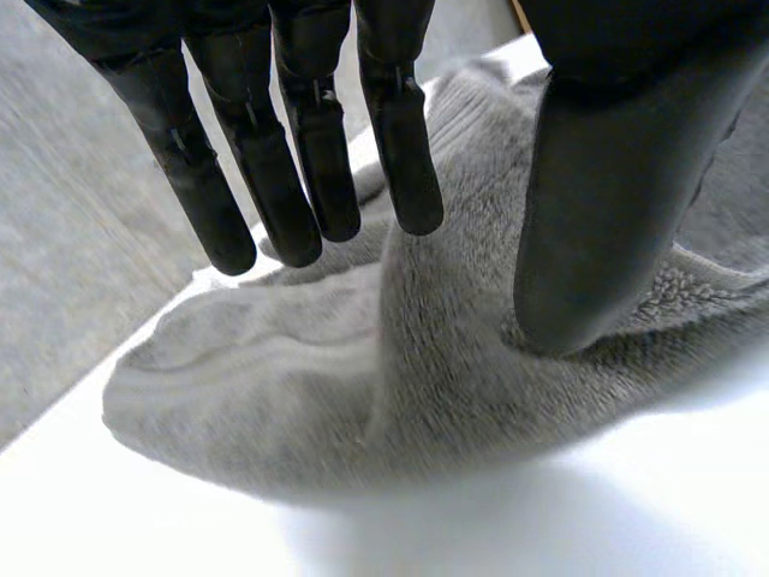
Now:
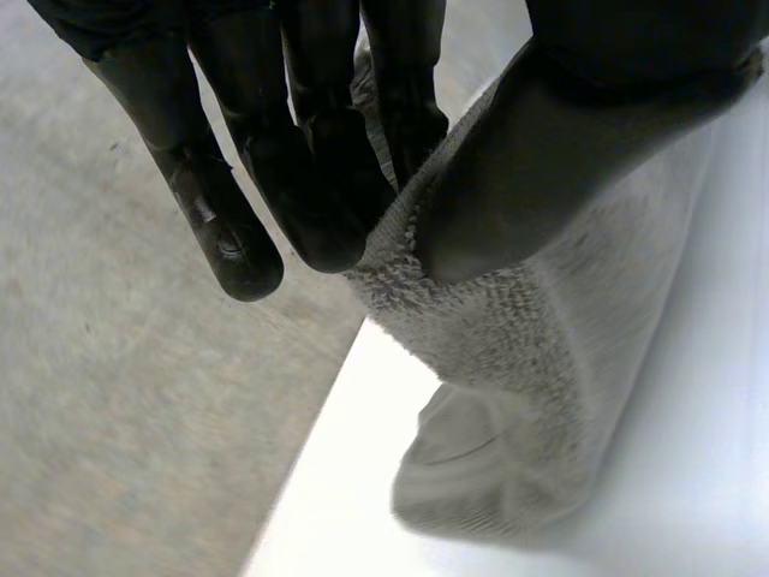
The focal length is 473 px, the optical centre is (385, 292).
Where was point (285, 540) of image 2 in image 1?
[17, 460]
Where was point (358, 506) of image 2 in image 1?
[105, 429]
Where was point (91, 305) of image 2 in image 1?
out of view
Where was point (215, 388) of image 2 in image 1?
[1, 272]
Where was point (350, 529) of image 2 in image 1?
[83, 451]
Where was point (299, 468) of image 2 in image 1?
[78, 390]
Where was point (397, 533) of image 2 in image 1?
[123, 456]
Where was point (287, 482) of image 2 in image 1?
[58, 403]
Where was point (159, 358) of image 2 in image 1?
out of view
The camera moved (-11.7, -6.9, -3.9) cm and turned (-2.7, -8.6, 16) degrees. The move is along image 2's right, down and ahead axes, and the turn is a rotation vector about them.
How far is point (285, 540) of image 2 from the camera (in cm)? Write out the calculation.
In image 1: (17, 460)
Lens distortion: small
With the camera's turn undone = (17, 460) rotated by (2.7, 8.6, -16) degrees = (173, 497)
Disparity in x = 173 - 285 = -112 px
Pixels from centre = 173 - 385 = -212 px
Depth = (focal length · move right - pixels from centre · move ahead) / disparity = (473 · (-11.7) - (-212) · (-3.9)) / (-112) = (-5534.1 - 826.8) / (-112) = -6360.9 / (-112) = 56.8 cm
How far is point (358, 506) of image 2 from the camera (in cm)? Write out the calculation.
In image 1: (105, 429)
Lens distortion: small
With the camera's turn undone = (105, 429) rotated by (2.7, 8.6, -16) degrees = (237, 454)
Disparity in x = 237 - 358 = -121 px
Pixels from centre = 237 - 385 = -148 px
Depth = (focal length · move right - pixels from centre · move ahead) / disparity = (473 · (-11.7) - (-148) · (-3.9)) / (-121) = (-5534.1 - 577.2) / (-121) = -6111.3 / (-121) = 50.5 cm
